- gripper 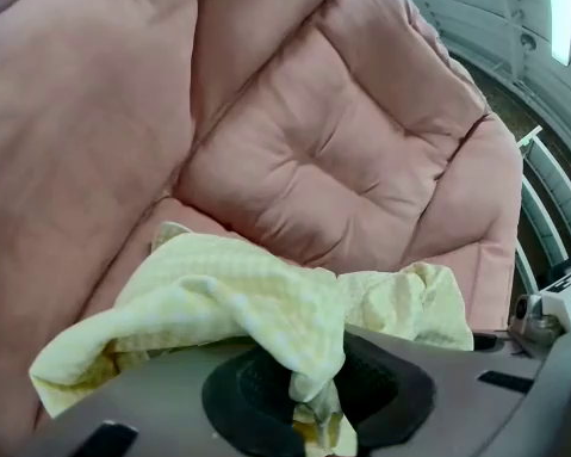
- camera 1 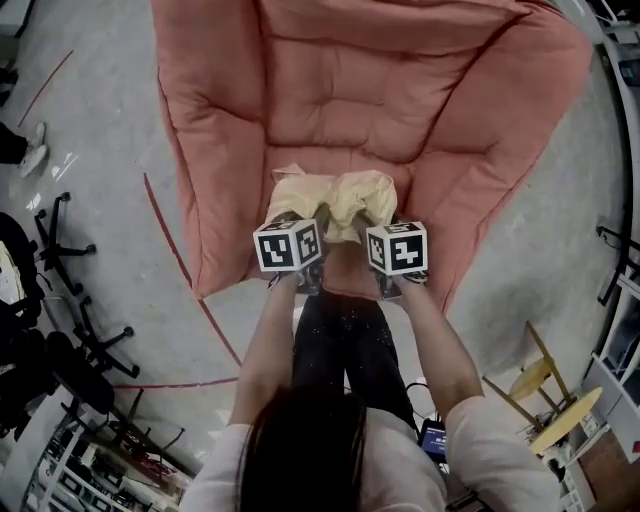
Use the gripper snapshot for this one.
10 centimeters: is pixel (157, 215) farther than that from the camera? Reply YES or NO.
YES

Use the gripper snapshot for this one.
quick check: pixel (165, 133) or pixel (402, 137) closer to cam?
Pixel (165, 133)

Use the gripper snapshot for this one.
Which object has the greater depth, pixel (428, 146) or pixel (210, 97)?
Pixel (428, 146)

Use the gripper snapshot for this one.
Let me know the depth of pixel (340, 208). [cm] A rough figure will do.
About 25 centimeters

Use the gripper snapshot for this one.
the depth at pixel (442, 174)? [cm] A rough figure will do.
About 24 centimeters

